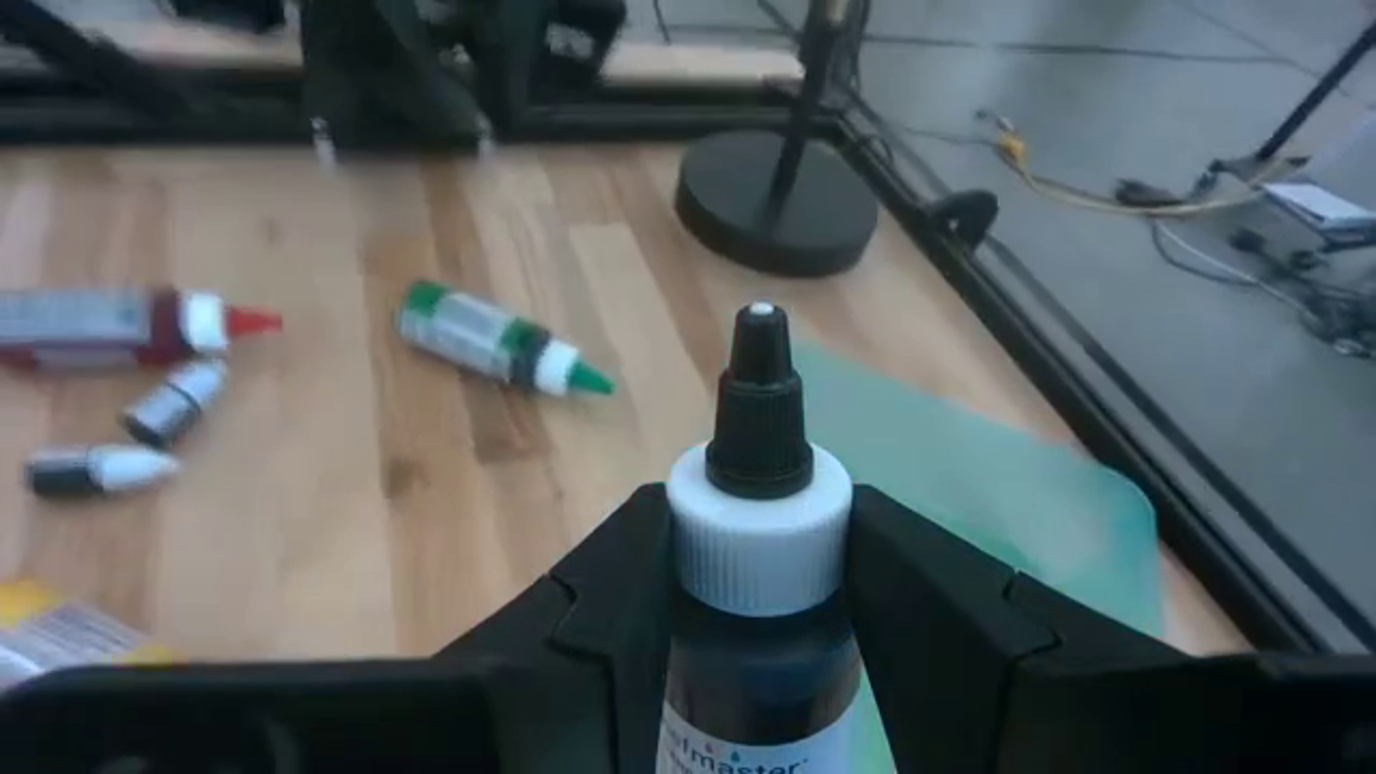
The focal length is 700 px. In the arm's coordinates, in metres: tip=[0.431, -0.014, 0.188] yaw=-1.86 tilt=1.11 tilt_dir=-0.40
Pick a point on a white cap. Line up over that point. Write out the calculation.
White cap: pixel (757, 517)
Going straight down, the gripper lands at: (757, 510)
Gap right in the picture ≈ -0.005 m
Gap up in the picture ≈ -0.011 m
Picture right, in the arm's axes = (cos(yaw), sin(yaw)) = (cos(-1.86), sin(-1.86)) = (-0.285, -0.958)
Picture up, in the arm's axes = (-sin(yaw), cos(yaw)) = (0.958, -0.285)
Move = gap right × picture right + gap up × picture up = -0.005 × (-0.285, -0.958) + (-0.011) × (0.958, -0.285) = (-0.009, 0.008) m
New position = tip + move = (0.431, -0.014) + (-0.009, 0.008) = (0.422, -0.006) m
Distance to move = √((-0.009)² + 0.008²) = 0.012 m
Lined up already (within 0.02 m)? 0.012 < 0.02, so yes
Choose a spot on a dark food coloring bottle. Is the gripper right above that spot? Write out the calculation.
Dark food coloring bottle: pixel (755, 624)
Going straight down, the gripper lands at: (757, 510)
Gap right in the picture ≈ -0.003 m
Gap up in the picture ≈ -0.020 m
Picture right, in the arm's axes = (cos(yaw), sin(yaw)) = (cos(-1.86), sin(-1.86)) = (-0.285, -0.958)
Picture up, in the arm's axes = (-sin(yaw), cos(yaw)) = (0.958, -0.285)
Move = gap right × picture right + gap up × picture up = -0.003 × (-0.285, -0.958) + (-0.020) × (0.958, -0.285) = (-0.018, 0.009) m
New position = tip + move = (0.431, -0.014) + (-0.018, 0.009) = (0.413, -0.005) m
Distance to move = √((-0.018)² + 0.009²) = 0.02012 m
Lined up (within 0.02 m)? 0.02012 ≥ 0.02, so no
